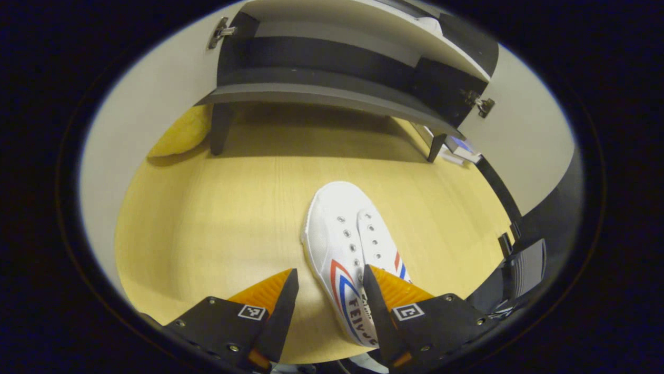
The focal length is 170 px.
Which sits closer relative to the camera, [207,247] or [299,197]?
[207,247]

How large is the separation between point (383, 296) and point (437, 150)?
377 millimetres

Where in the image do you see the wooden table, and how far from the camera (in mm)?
[204,224], 157 mm

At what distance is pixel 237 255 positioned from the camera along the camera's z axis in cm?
14.9

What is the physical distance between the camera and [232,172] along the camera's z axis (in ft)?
0.701

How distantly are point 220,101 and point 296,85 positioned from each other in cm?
9.7

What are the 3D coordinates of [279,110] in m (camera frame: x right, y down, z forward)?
(-0.122, -0.204, 0.347)

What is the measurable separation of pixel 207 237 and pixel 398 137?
0.452 meters

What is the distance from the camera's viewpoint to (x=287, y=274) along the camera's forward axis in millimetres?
122

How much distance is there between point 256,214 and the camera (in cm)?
18.6

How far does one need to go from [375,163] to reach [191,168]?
0.320m

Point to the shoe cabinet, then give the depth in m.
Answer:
[330,87], 0.200 m

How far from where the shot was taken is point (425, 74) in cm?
31.3

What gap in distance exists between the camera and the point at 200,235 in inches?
5.82

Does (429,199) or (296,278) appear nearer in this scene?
(296,278)

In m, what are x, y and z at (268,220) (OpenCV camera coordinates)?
(-0.075, 0.046, 0.185)

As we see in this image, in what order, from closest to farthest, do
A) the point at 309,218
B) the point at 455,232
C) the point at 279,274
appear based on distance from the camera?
1. the point at 279,274
2. the point at 309,218
3. the point at 455,232

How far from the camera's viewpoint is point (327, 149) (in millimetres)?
291

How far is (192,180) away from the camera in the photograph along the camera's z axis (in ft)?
0.612
